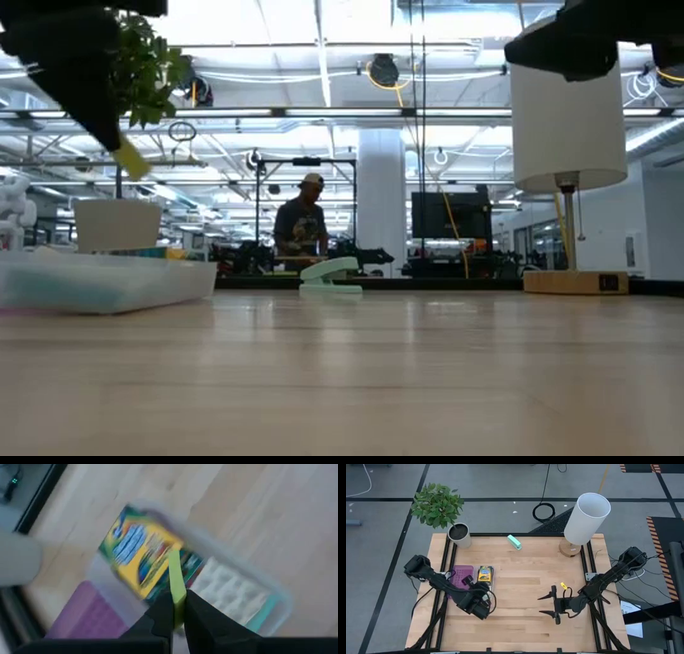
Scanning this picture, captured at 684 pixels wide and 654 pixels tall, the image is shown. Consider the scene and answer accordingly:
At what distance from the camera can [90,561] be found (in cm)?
31.6

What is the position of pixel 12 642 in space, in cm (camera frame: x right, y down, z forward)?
(-27.6, 14.6, 32.6)

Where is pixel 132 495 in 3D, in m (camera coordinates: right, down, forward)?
(-0.058, -0.100, 0.309)

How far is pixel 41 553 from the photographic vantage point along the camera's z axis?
369 mm

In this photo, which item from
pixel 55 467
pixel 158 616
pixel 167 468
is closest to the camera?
pixel 158 616

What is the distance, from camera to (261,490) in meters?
0.234

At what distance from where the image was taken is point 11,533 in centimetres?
33.3

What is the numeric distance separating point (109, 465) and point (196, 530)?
0.210m

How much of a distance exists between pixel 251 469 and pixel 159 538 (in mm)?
142

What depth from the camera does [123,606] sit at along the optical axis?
0.744 ft

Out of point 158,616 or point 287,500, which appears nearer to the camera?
point 158,616

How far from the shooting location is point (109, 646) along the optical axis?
3.5 centimetres

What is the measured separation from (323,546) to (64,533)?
38.2 centimetres

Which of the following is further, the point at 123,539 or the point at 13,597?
the point at 13,597

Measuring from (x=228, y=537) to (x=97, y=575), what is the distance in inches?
6.69

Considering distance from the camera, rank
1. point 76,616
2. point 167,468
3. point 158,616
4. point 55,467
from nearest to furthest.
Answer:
1. point 158,616
2. point 76,616
3. point 167,468
4. point 55,467

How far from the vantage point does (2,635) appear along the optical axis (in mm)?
340

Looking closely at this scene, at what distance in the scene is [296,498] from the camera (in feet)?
0.716

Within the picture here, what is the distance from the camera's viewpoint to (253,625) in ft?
0.591

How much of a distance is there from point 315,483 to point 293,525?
0.049m

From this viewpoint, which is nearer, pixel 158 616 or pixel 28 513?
pixel 158 616

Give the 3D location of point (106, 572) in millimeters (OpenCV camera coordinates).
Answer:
(-78, 17, 241)

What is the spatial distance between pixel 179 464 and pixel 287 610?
231 millimetres
